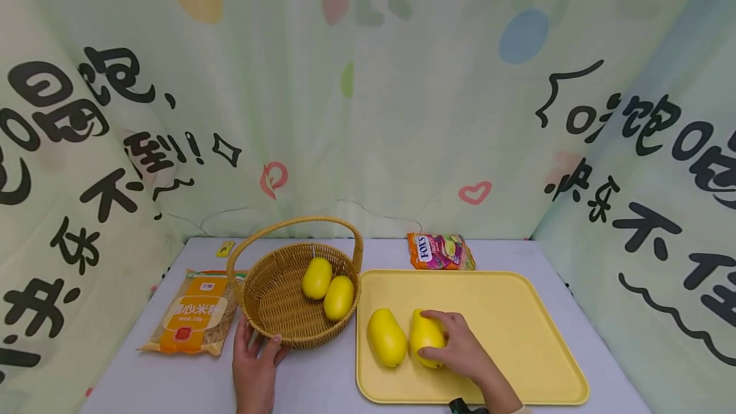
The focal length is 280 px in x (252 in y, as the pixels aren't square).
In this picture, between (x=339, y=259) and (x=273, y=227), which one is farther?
(x=339, y=259)

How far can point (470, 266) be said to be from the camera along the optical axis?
0.73m

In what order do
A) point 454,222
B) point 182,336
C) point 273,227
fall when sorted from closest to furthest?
point 273,227
point 182,336
point 454,222

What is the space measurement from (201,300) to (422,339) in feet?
1.55

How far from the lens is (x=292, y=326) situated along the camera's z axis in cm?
59.3

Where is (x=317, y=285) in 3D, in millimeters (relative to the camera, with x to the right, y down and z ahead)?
(-90, 195, 623)

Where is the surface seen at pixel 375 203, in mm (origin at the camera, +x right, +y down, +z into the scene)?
(45, -8, 741)

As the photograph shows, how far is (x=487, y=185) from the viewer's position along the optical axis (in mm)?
697

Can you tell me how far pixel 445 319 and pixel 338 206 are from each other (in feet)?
1.26

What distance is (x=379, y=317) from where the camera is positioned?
57.6 cm

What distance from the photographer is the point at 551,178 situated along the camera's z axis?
67.6cm

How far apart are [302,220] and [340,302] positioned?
247 millimetres

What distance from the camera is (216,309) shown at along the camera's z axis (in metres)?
0.60

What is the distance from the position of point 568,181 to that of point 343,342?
0.68 meters

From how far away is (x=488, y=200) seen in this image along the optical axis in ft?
2.40

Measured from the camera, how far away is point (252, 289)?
630mm

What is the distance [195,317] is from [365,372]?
0.36 metres

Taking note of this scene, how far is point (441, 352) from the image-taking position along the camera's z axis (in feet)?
1.58

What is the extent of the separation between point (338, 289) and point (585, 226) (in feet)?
1.96

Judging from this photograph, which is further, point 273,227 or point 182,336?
point 182,336

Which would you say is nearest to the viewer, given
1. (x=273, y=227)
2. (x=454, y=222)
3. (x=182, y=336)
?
(x=273, y=227)

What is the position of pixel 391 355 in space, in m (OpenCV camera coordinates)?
(0.063, 0.313, 0.530)
